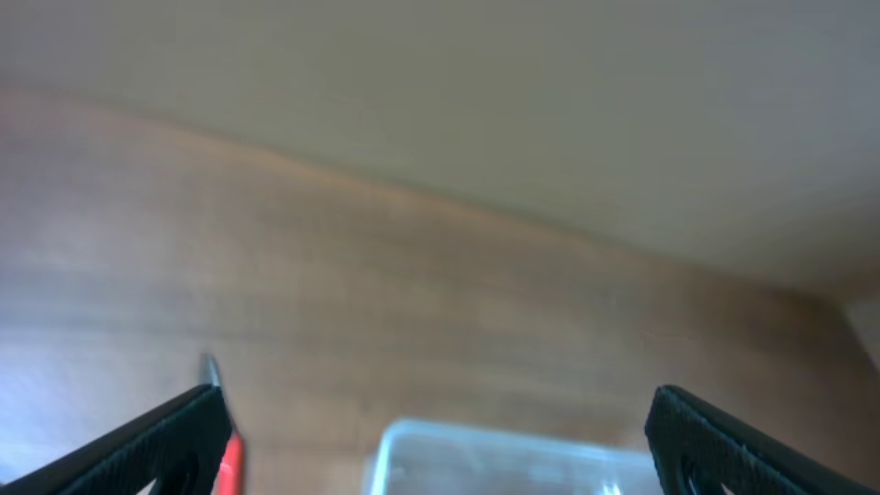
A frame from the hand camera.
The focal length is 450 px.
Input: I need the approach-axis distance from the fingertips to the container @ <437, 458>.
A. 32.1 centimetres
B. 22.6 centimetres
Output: B
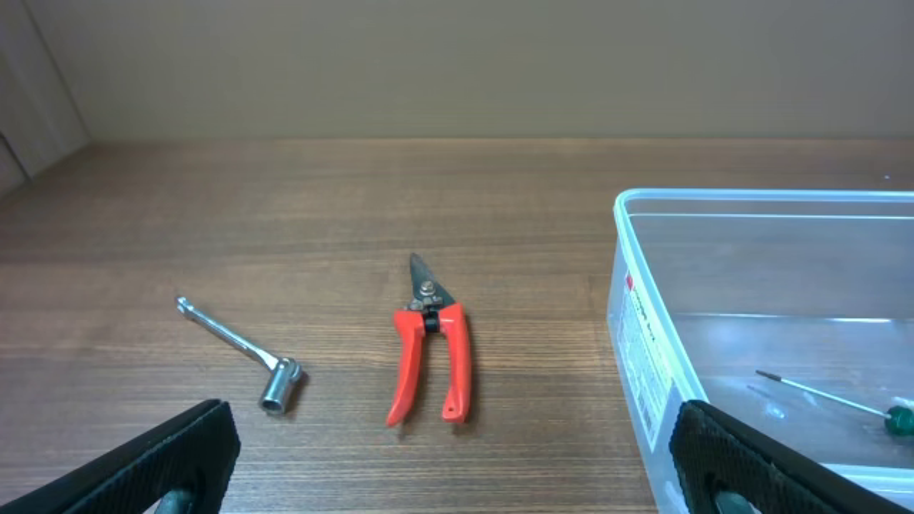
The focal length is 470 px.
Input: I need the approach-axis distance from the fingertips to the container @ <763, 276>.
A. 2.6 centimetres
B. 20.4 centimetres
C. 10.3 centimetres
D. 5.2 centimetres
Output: B
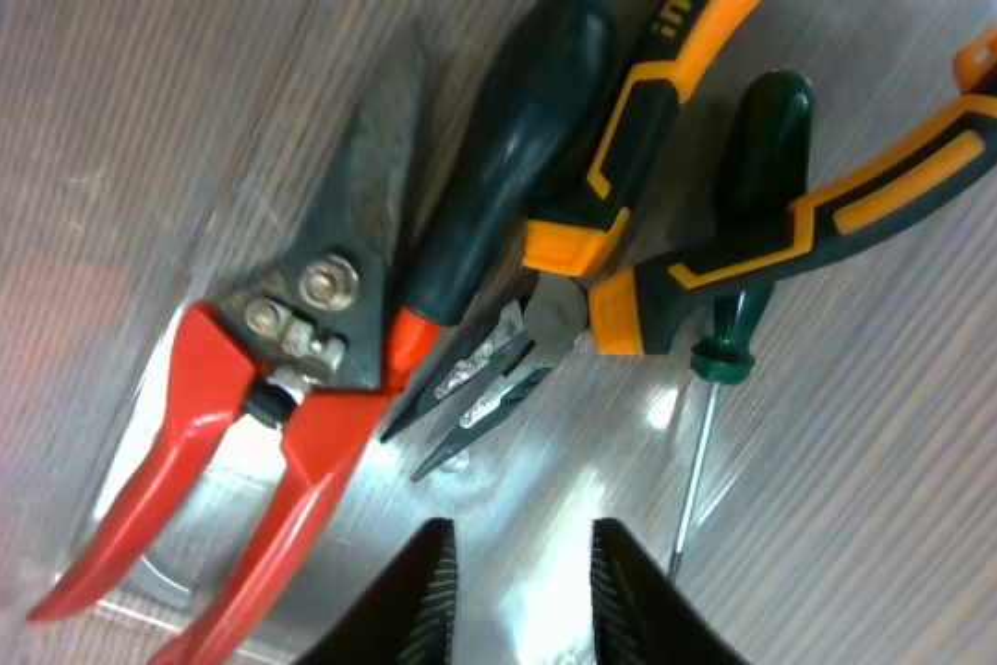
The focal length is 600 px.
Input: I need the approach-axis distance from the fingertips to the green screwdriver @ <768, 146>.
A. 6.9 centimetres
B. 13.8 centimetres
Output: A
